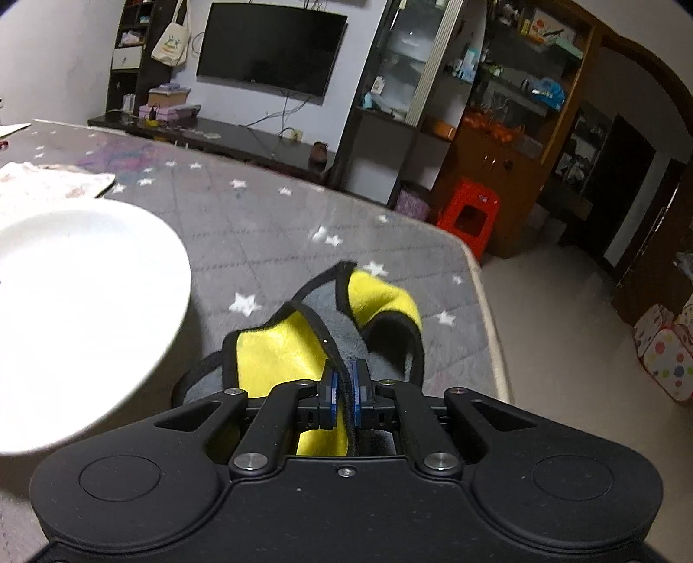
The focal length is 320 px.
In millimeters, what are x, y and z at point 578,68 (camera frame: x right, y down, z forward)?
(1651, -1549, 1438)

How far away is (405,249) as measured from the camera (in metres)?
0.397

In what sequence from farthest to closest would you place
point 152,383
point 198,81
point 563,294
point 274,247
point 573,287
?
point 573,287 > point 563,294 > point 198,81 > point 274,247 > point 152,383

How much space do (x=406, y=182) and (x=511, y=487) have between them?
2.037 meters

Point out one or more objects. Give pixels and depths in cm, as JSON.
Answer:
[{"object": "red stool", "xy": [469, 212], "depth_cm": 189.1}]

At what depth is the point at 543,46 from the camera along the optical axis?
1.483 metres

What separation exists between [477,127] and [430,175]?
0.482m

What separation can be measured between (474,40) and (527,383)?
1.973 meters

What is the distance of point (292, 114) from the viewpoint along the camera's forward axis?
80.54 inches

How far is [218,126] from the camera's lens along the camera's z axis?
198.6 cm

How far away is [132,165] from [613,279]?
4.772 meters

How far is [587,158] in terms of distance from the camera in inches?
118.28

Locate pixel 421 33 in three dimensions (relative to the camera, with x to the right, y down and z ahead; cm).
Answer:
(42.4, -142.2, 137.3)

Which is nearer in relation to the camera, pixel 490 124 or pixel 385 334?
pixel 385 334

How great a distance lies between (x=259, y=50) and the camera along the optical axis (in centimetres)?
175.2

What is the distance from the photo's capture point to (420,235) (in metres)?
0.449

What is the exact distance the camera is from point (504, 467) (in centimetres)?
5.0

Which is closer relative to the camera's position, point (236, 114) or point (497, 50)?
point (497, 50)
